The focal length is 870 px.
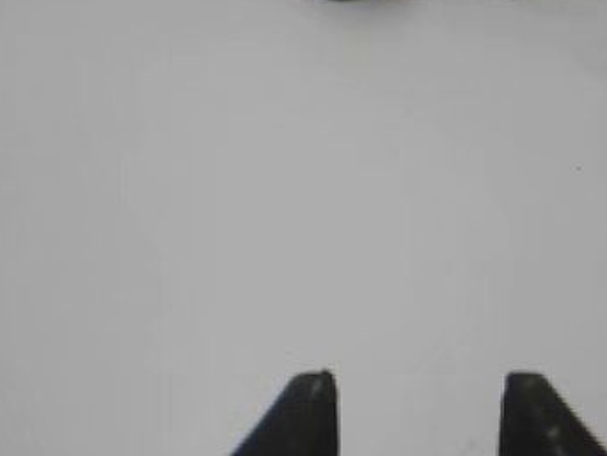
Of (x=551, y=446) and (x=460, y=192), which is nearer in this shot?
(x=551, y=446)

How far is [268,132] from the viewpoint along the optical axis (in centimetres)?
44.1

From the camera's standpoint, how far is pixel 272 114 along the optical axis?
1.474ft

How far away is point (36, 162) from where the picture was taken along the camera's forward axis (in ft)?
1.42

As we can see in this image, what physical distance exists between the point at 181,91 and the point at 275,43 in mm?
61

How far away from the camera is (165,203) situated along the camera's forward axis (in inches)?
16.33

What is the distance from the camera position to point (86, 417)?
352 millimetres

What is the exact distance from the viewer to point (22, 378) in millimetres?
362

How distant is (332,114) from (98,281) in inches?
5.65

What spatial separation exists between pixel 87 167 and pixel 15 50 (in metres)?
0.10

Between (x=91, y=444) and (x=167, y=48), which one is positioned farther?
(x=167, y=48)

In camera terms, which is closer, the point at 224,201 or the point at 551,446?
the point at 551,446

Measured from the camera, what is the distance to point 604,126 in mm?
441

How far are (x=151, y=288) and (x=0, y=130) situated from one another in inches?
4.88

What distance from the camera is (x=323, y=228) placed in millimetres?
404

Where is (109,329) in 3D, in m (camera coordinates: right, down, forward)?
(-0.079, 0.042, 0.375)

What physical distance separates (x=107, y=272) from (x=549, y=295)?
0.19m

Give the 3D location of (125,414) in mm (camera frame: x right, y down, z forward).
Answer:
(-68, 72, 351)

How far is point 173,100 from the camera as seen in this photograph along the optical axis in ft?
1.50

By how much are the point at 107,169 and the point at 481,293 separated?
0.613 ft

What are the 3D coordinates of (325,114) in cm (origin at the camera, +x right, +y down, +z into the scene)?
(1.1, -5.9, 44.9)

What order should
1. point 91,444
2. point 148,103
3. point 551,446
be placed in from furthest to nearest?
point 148,103 → point 91,444 → point 551,446

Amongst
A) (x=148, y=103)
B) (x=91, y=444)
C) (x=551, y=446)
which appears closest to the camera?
(x=551, y=446)
